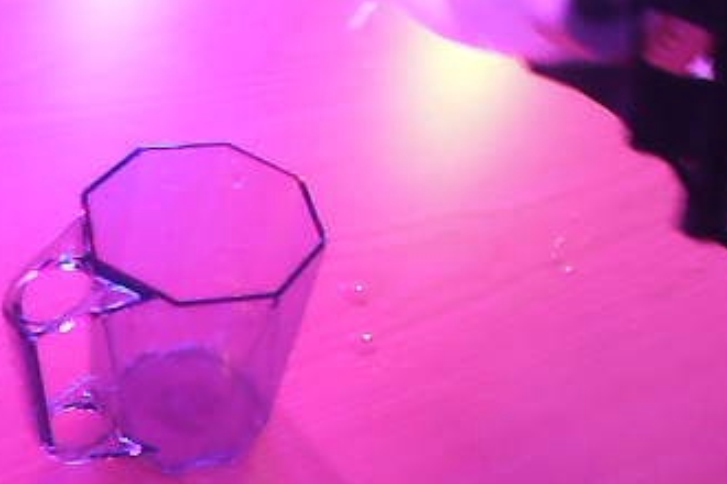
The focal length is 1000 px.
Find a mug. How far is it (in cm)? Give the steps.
Location: (186, 265)
Edges: (103, 457), (207, 144)
Size in the image = sqrt((207 - 103)^2 + (457 - 144)^2) = 330 px
Physical size: about 12.4 cm
Distance from the camera = focal length * physical size / size in the image = 1000 * 12.4 / 330 = 37.6 cm
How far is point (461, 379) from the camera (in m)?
0.43
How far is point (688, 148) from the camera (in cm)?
33.3
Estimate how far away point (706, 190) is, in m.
0.33
